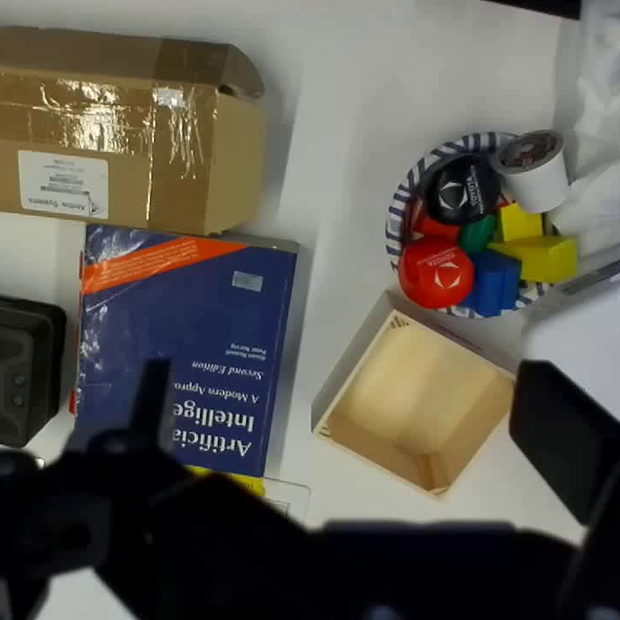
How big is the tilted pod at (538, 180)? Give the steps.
Physical size ≈ 6.1 cm
Edge pixels: (520, 136), (551, 210)
Size in the image = √((551 - 520)² + (210 - 136)²) = 80 px
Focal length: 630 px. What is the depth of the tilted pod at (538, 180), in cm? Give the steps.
Depth = focal length · physical size / size in the image = 630 · 6.1 / 80 = 48.0 cm
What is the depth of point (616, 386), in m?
0.45
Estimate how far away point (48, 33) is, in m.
0.50
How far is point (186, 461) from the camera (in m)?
0.59
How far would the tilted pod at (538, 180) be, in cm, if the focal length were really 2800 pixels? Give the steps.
Depth = focal length · physical size / size in the image = 2800 · 6.1 / 80 = 213.5 cm
